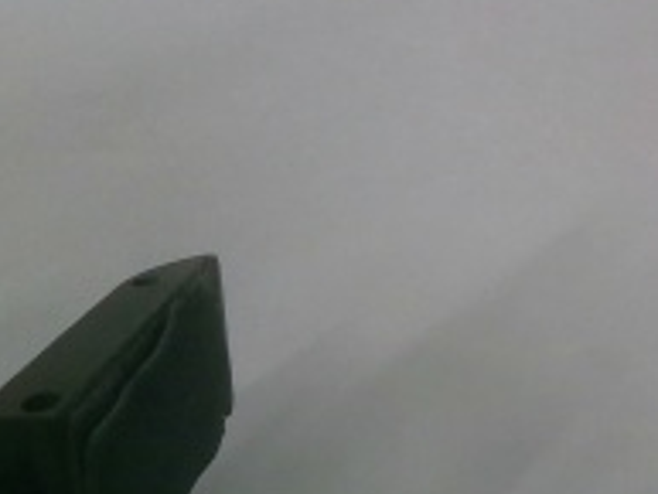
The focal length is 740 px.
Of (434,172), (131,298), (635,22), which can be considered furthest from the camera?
(635,22)

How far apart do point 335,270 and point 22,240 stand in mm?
54

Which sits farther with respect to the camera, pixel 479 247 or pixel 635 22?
pixel 635 22

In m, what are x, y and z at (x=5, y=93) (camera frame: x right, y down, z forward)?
(-0.060, -0.029, 0.150)

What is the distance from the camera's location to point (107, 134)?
5.80 inches

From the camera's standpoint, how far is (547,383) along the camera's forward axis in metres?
0.129

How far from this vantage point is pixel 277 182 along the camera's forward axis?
0.477 ft

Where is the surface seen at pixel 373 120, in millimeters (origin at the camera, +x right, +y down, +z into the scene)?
(10, -26, 155)

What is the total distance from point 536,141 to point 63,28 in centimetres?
10.0

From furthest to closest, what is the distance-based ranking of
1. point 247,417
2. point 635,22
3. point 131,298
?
point 635,22 > point 247,417 > point 131,298

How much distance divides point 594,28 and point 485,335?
0.089 m

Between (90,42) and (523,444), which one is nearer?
(523,444)

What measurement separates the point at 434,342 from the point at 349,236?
0.026 meters

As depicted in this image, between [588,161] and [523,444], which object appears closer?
[523,444]

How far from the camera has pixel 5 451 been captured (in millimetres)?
65

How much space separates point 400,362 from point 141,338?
0.062 meters

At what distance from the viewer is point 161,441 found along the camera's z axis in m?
0.079

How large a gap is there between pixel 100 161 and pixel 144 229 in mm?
17

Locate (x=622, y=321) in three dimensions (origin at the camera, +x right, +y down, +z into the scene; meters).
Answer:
(0.057, 0.015, 0.137)

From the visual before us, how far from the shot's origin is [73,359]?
0.241 ft

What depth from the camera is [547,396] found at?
0.128 meters

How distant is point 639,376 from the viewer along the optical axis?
13.1 centimetres

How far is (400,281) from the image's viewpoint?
13.7 centimetres
